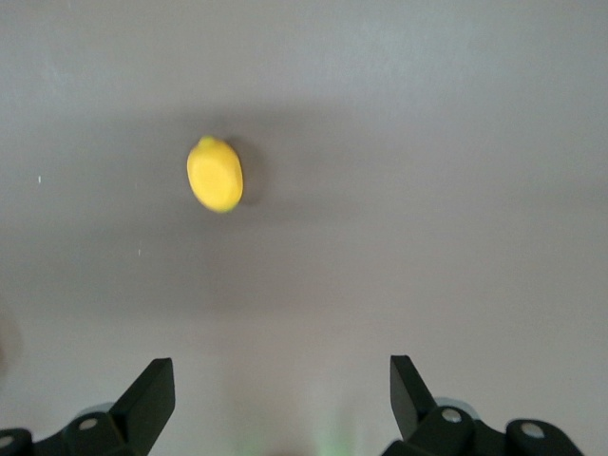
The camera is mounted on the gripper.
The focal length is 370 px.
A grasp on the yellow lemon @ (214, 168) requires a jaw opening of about 63 mm.
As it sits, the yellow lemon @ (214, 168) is 55 mm tall.
